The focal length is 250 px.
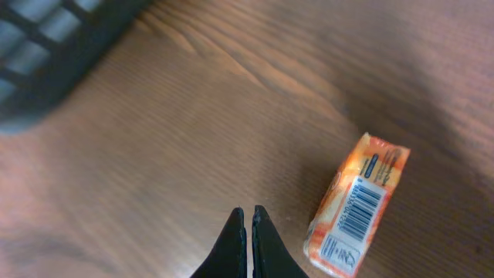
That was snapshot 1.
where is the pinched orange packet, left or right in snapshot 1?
right
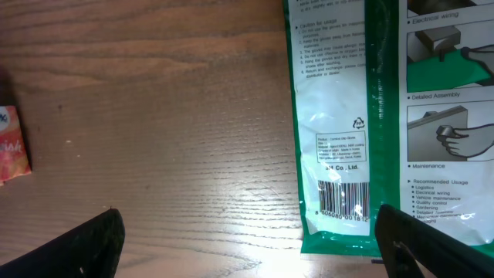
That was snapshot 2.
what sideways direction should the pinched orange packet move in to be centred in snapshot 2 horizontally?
right
